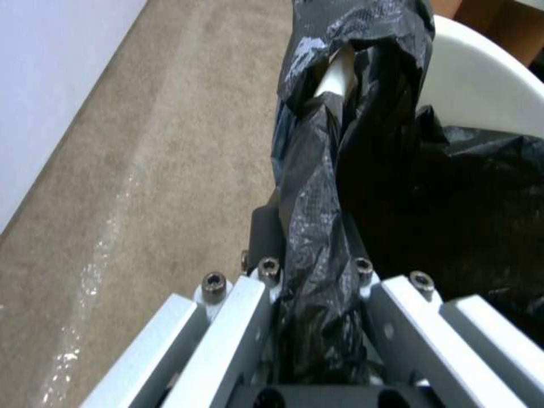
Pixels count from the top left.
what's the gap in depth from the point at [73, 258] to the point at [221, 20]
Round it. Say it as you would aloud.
fifty-one centimetres

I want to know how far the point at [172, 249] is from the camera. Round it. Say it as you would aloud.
fifty-five centimetres

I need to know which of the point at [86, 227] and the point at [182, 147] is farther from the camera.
the point at [182, 147]

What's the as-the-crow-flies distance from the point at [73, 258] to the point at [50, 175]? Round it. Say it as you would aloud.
sixteen centimetres

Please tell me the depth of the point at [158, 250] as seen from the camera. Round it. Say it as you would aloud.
fifty-four centimetres

